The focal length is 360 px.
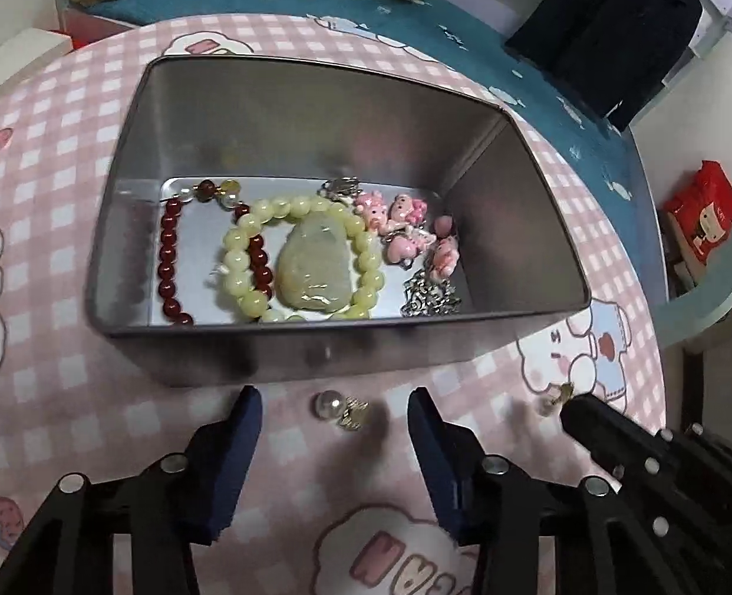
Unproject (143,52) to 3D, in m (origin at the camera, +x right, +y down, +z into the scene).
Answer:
(-0.143, -0.166, 0.165)

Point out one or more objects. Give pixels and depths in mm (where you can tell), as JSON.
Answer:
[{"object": "pale green carved jade pendant", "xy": [314, 267], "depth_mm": 140}, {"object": "pale yellow-green bead bracelet", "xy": [302, 208]}, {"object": "dark red bead bracelet", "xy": [170, 261]}, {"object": "pearl earring", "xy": [342, 409], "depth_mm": 132}, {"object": "silver chain", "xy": [429, 293]}, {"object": "pink checked tablecloth", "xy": [40, 455], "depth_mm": 81}]

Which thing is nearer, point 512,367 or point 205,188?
point 205,188

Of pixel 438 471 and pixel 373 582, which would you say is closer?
pixel 438 471

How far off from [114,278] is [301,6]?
106.1 centimetres

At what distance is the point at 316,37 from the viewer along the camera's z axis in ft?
0.73

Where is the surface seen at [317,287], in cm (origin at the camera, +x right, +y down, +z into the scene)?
(-1.8, -0.4, 13.7)

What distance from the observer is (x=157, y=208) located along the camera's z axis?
5.07 inches

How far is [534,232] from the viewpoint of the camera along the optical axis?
0.420 ft

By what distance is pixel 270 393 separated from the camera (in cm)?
12.5

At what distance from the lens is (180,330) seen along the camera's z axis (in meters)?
0.06

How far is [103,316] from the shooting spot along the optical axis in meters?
0.06

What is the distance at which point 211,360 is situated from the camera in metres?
0.08

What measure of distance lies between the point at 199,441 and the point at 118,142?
0.08 meters

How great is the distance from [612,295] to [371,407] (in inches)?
8.31

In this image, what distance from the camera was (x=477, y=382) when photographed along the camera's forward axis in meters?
0.16

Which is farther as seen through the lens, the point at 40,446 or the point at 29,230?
the point at 29,230

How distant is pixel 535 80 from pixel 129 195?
1.44m
